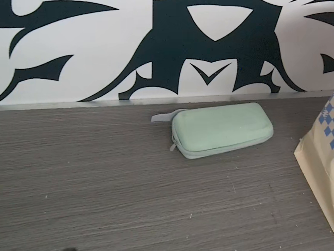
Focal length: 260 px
### How wide must the gripper open to fit around the mint-green case at [220, 130]?
79 mm

### If you measured the mint-green case at [220, 130] with a tape, what would you get along its longest side?
177 mm

